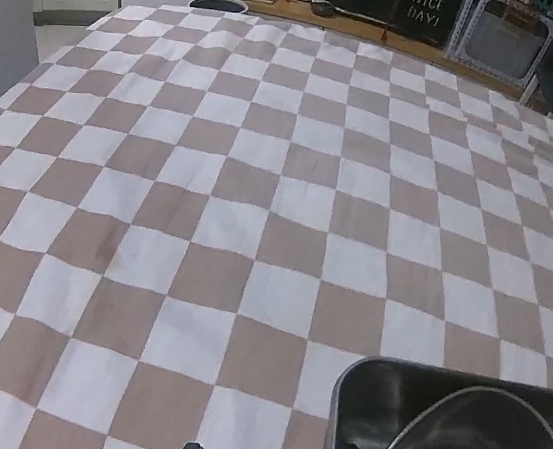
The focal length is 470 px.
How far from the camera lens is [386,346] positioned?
237 millimetres

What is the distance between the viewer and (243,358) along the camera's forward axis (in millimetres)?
218

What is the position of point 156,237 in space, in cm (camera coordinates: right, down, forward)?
(-6.7, 0.6, 26.1)

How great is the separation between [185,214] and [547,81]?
1.791 meters

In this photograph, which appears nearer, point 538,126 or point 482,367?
point 482,367

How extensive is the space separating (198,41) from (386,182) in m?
0.244

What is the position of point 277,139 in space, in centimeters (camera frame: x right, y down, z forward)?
(0.1, -6.3, 34.4)

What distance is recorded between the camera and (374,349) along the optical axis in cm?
23.4

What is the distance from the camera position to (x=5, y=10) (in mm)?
817

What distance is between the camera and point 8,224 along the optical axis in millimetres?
253

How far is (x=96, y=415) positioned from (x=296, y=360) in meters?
0.099

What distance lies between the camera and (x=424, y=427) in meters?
0.194

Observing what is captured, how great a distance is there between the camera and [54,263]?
23.8 cm

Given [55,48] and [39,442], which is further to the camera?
[55,48]

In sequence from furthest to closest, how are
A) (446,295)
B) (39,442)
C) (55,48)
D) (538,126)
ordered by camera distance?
1. (55,48)
2. (538,126)
3. (446,295)
4. (39,442)

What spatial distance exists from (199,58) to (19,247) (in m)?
0.252

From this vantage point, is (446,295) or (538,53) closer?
(446,295)

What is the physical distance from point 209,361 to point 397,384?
8.8cm

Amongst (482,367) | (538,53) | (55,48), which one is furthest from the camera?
(55,48)

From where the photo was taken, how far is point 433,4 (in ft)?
5.681

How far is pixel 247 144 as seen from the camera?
334mm

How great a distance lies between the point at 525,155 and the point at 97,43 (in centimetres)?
42.5

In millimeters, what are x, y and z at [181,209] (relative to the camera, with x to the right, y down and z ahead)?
(-56, -10, 280)
